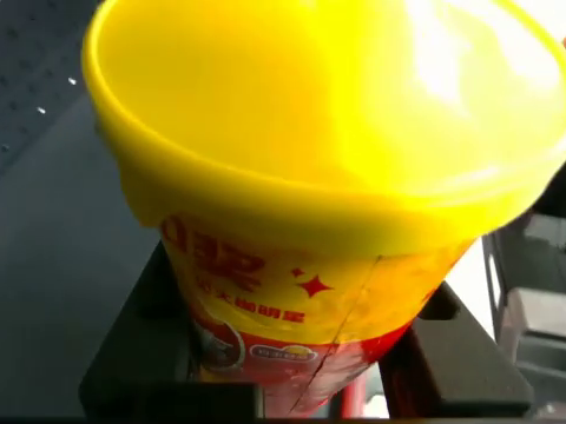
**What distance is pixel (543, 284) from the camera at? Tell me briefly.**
I'd estimate 0.470 m.

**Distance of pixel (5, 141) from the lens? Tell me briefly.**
The depth is 0.295 m.

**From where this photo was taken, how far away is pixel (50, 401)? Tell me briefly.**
Depth: 0.203 m.

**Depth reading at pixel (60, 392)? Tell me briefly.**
About 0.206 m.

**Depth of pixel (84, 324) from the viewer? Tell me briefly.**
Somewhere near 0.231 m.

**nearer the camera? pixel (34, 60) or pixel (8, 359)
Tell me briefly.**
Pixel (8, 359) is in front.

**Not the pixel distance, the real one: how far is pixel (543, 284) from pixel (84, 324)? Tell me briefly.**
roughly 0.489 m

